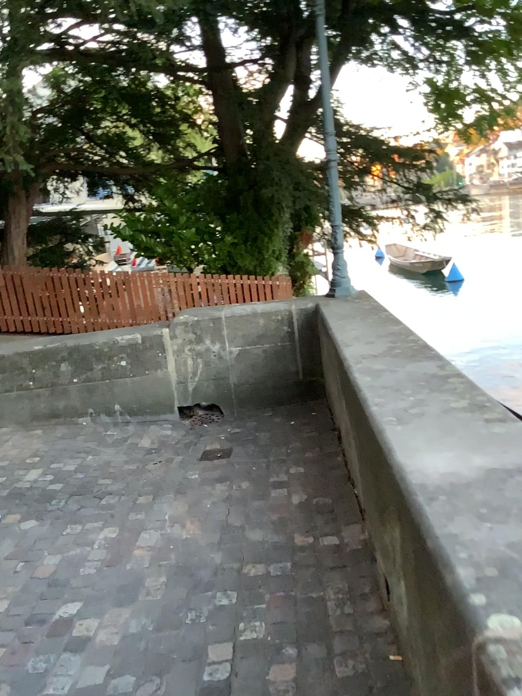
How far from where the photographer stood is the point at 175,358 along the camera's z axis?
4.95 meters

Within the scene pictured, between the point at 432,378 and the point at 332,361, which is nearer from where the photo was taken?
the point at 432,378

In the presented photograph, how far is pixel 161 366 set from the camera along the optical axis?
16.3 ft

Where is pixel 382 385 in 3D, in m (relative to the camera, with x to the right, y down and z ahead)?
(0.48, 0.15, 2.48)

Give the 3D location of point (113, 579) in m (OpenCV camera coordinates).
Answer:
(-0.62, 0.97, 2.65)

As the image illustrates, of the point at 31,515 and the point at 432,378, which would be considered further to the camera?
the point at 31,515

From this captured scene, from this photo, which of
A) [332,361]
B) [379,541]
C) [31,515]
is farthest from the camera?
[332,361]

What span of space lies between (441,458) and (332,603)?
890mm

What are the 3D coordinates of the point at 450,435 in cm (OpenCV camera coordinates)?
(57, 26, 191)

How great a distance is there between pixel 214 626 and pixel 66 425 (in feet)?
9.68

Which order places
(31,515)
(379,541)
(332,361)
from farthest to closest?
(332,361)
(31,515)
(379,541)

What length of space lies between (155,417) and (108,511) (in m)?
1.66

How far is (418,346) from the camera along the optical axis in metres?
3.04

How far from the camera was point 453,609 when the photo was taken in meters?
1.17

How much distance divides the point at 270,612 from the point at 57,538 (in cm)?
128

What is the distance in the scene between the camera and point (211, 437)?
4.40 m

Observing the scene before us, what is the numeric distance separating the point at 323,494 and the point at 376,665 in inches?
52.9

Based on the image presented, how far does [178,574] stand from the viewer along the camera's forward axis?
8.67 feet

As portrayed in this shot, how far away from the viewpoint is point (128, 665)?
211 centimetres

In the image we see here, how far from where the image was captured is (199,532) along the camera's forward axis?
3.01 meters

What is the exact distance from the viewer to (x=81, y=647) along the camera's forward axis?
2.23 m

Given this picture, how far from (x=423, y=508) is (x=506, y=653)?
52 centimetres
